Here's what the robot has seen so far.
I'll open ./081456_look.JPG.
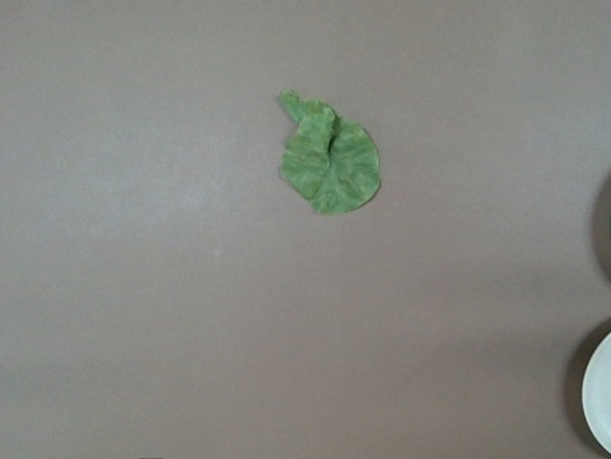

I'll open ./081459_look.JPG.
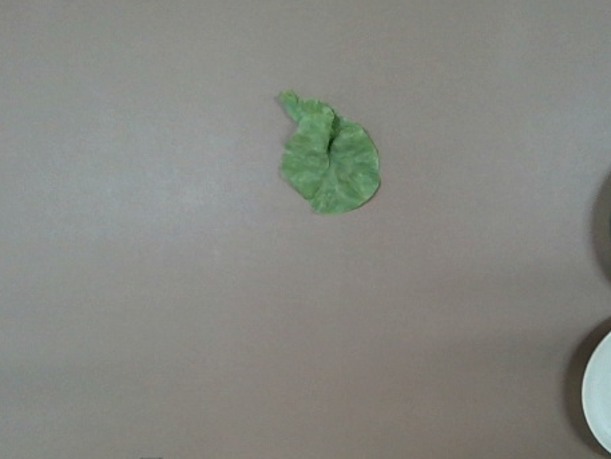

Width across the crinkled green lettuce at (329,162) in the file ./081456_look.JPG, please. Approximately 10.7 cm
